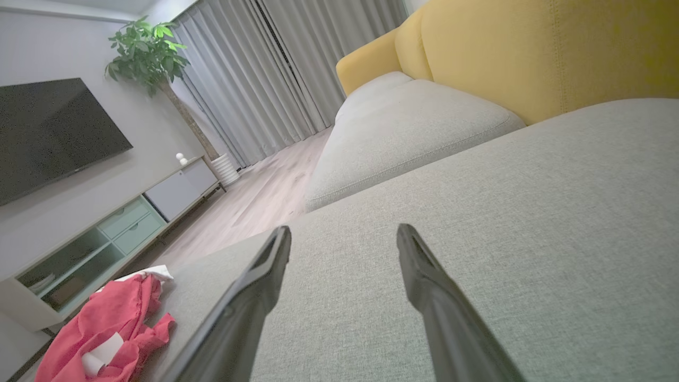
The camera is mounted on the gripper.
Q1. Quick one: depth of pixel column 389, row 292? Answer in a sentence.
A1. From where the picture was taken, pixel column 389, row 292 is about 235 mm away.

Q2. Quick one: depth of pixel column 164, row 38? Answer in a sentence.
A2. From where the picture was taken, pixel column 164, row 38 is about 2845 mm away.

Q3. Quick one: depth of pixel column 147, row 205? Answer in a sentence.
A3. From where the picture was taken, pixel column 147, row 205 is about 2157 mm away.

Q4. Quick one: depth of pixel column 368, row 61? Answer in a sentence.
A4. From where the picture was taken, pixel column 368, row 61 is about 2502 mm away.

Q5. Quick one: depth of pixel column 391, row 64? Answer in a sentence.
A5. From where the picture was taken, pixel column 391, row 64 is about 2474 mm away.

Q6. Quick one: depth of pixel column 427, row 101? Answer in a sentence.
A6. From where the picture was taken, pixel column 427, row 101 is about 838 mm away.

